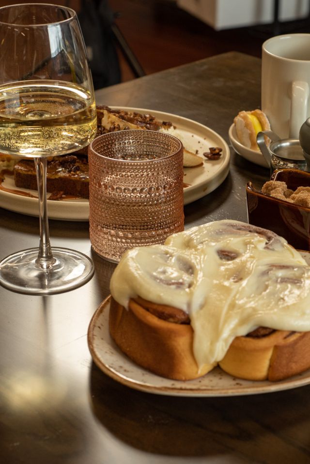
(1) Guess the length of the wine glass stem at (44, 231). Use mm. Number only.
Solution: 93
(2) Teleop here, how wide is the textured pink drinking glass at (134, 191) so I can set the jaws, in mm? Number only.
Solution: 79
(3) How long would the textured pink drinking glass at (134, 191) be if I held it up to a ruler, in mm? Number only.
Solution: 111
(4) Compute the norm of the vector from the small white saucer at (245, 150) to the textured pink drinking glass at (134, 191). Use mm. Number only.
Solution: 233
